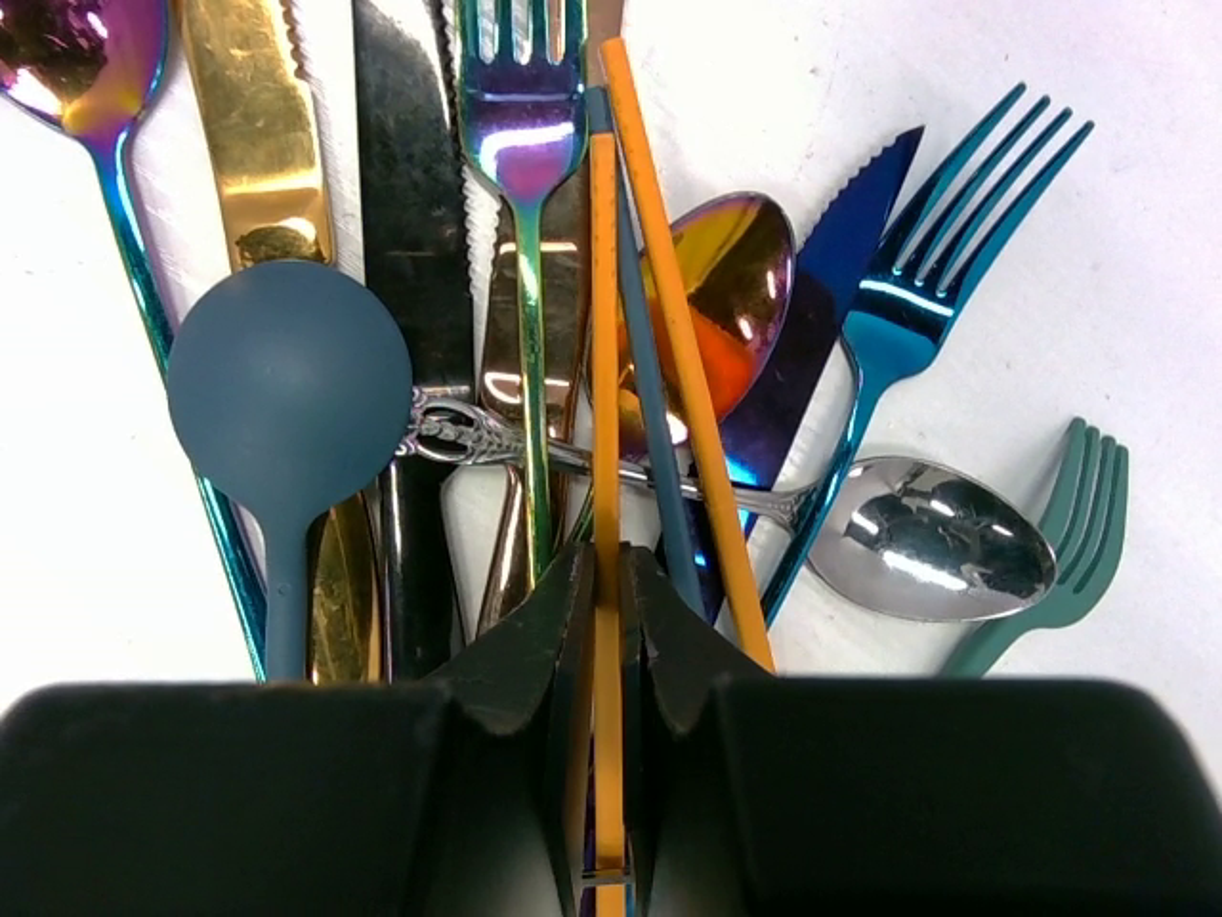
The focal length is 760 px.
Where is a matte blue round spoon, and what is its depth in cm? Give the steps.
Pixel: (291, 367)
Endpoints: (225, 492), (407, 423)
Apparent span = sqrt((407 - 225)**2 + (492 - 423)**2) = 195 px
Real span ~ 3.3 cm
Distance = focal length * real span / apparent span = 760 * 3.3 / 195 = 12.9 cm
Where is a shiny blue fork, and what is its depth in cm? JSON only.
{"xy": [923, 276], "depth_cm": 15.5}
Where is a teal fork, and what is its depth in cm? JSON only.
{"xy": [520, 106], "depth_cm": 13.4}
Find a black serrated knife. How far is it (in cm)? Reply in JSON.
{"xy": [413, 211], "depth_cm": 13.8}
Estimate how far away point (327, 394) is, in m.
0.130
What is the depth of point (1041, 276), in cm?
16.3
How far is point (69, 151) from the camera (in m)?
0.131
